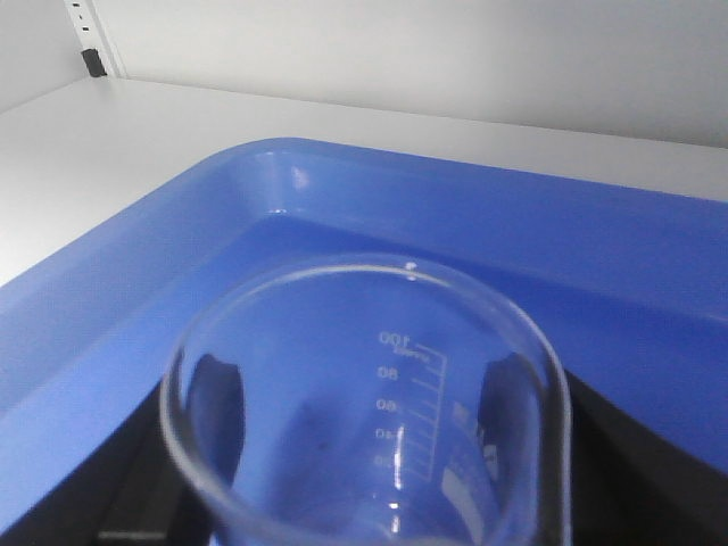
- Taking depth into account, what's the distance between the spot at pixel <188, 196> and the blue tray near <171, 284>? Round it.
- approximately 4cm
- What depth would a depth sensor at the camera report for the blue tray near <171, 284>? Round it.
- approximately 23cm
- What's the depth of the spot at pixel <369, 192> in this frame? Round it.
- approximately 24cm
